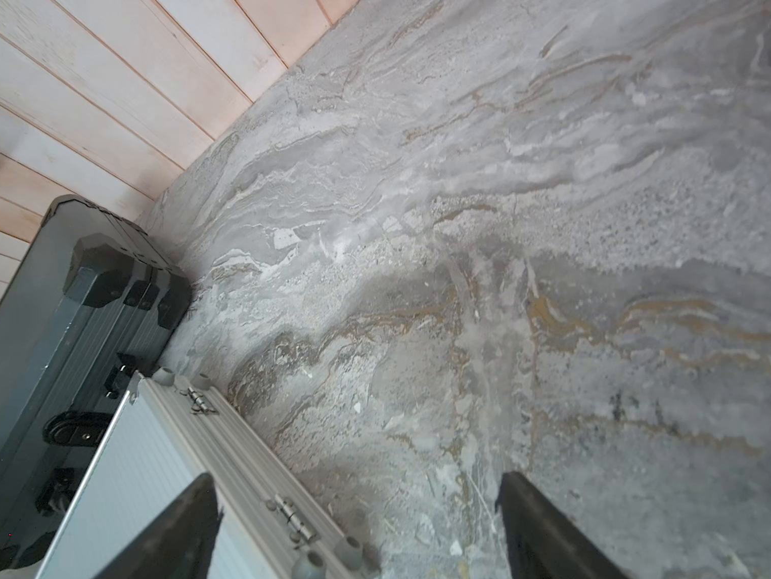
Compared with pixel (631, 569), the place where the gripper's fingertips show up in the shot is higher.
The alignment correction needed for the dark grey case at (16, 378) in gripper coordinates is 30.1 cm left and 10.0 cm down.
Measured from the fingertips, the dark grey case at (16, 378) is 35.9 cm away.
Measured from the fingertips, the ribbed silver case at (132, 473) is 20.8 cm away.
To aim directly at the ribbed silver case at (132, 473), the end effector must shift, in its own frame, down.
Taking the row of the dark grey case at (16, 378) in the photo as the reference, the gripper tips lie below it.
